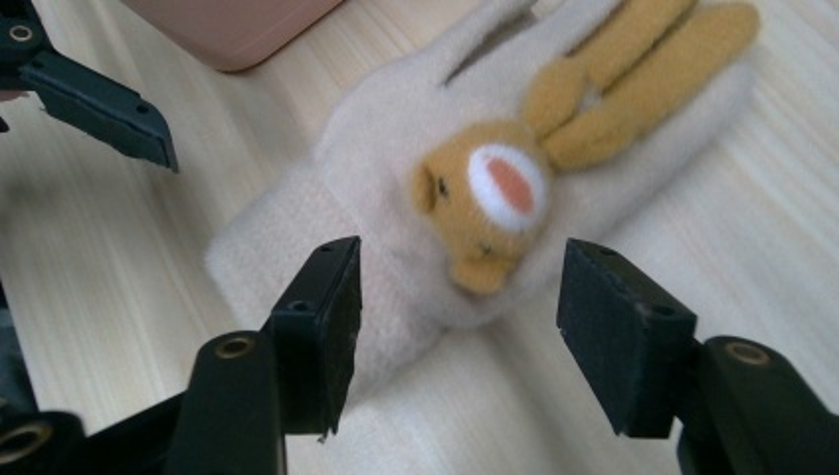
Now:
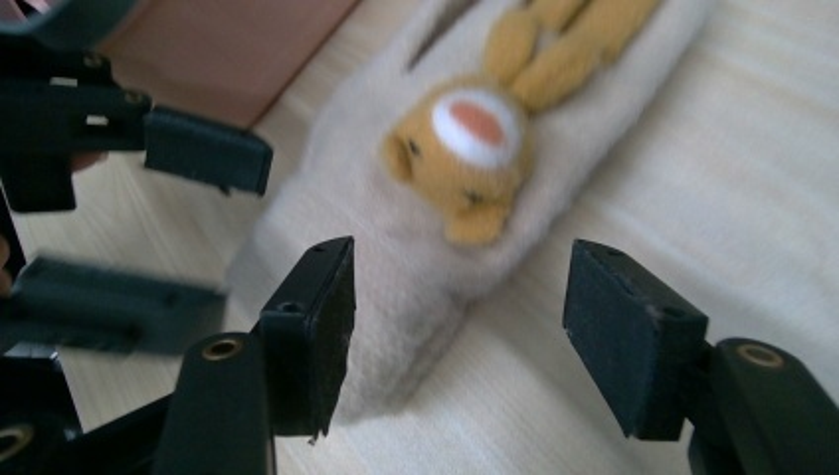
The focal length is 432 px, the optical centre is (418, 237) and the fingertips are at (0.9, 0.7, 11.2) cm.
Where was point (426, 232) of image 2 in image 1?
[430, 262]
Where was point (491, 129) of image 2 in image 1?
[522, 196]
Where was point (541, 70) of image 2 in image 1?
[577, 136]
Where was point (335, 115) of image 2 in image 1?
[361, 111]
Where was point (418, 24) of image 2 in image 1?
[466, 35]
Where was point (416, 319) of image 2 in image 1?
[404, 344]
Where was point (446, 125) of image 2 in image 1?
[480, 180]
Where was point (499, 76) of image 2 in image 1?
[537, 129]
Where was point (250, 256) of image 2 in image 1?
[242, 236]
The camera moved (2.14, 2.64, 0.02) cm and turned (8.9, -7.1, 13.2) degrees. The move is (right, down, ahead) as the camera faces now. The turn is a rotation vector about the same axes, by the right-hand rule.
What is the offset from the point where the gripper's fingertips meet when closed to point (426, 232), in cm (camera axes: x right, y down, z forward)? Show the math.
Match in image 1: (430, 262)
Lens distortion: small
With the camera's turn undone = (430, 262) rotated by (-8.9, 7.1, -13.2) degrees = (498, 321)
Disparity in y = 321 - 232 = 89 px
Pixels from centre = 321 - 237 = 84 px
Depth = (focal length · move down - pixels from centre · move ahead) / disparity = (432 · 2.64 - 84 · 0.02) / 89 = (1140.48 - 1.68) / 89 = 1138.8 / 89 = 12.8 cm
Right of the camera = (x - centre x) · depth / focal length = (426 - 418) · 12.8 / 432 = 0.2 cm
Down from the camera = (y - centre y) · depth / focal length = (232 - 237) · 12.8 / 432 = -0.1 cm
Offset = (right, down, depth) - fingertips = (0.2, -0.1, 12.8) - (0.9, 0.7, 11.2) = (-0.7, -0.8, 1.6) cm
Between the fingers? no
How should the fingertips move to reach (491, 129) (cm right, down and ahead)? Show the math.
Match in image 1: (522, 196)
Lens distortion: small
With the camera's turn undone = (522, 196) rotated by (-8.9, 7.1, -13.2) degrees = (574, 233)
Disparity in y = 233 - 129 = 104 px
Pixels from centre = 233 - 237 = -4 px
Depth = (focal length · move down - pixels from centre · move ahead) / disparity = (432 · 2.64 - (-4) · 0.02) / 104 = (1140.48 - (-0.08)) / 104 = 1140.56 / 104 = 11.0 cm
Right of the camera = (x - centre x) · depth / focal length = (491 - 418) · 11.0 / 432 = 1.9 cm
Down from the camera = (y - centre y) · depth / focal length = (129 - 237) · 11.0 / 432 = -2.8 cm
Offset = (right, down, depth) - fingertips = (1.9, -2.8, 11.0) - (0.9, 0.7, 11.2) = (1.0, -3.5, -0.2) cm
Between the fingers? no
